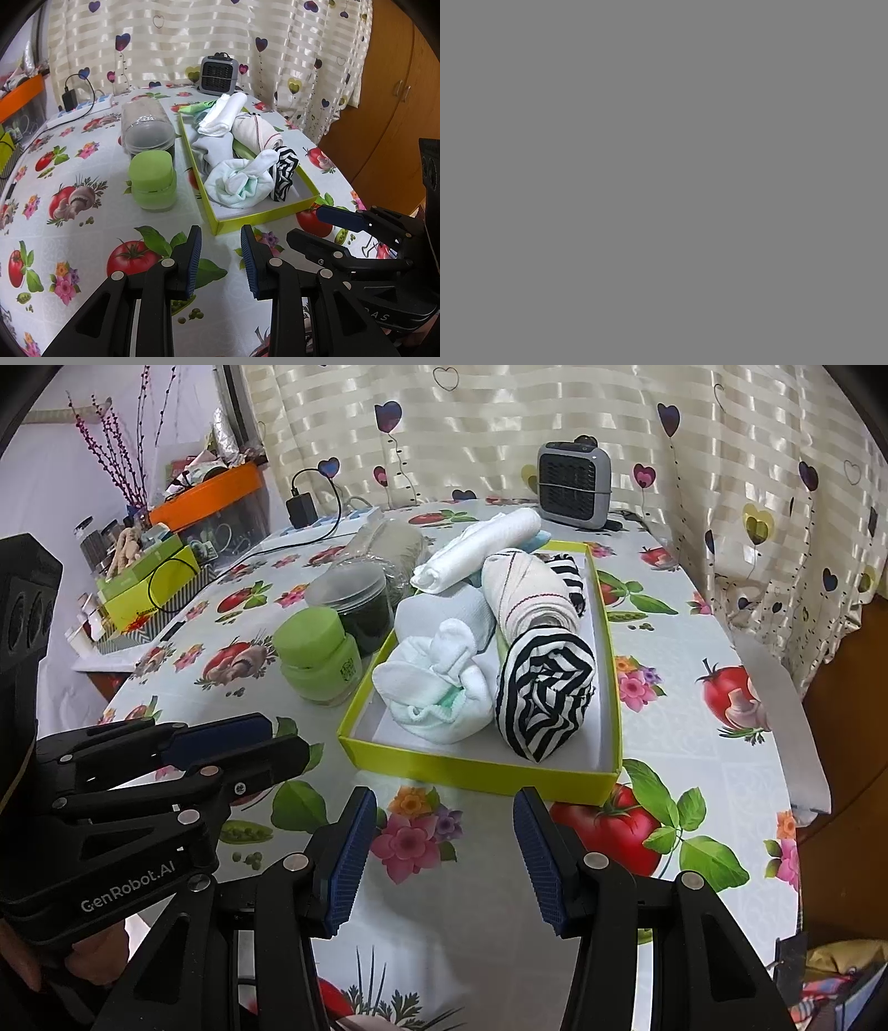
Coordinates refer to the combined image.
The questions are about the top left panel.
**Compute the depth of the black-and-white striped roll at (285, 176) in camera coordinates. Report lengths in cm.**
21.3 centimeters

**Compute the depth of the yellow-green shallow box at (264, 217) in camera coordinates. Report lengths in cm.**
19.0 centimeters

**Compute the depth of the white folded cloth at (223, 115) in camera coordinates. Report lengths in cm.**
20.6 centimeters

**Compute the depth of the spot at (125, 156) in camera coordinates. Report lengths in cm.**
25.6 centimeters

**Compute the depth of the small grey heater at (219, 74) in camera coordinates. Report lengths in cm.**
43.7 centimeters

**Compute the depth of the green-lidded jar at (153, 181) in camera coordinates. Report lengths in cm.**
15.6 centimeters

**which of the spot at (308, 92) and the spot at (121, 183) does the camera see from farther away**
The spot at (308, 92)

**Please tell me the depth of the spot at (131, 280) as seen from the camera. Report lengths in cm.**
6.7 centimeters

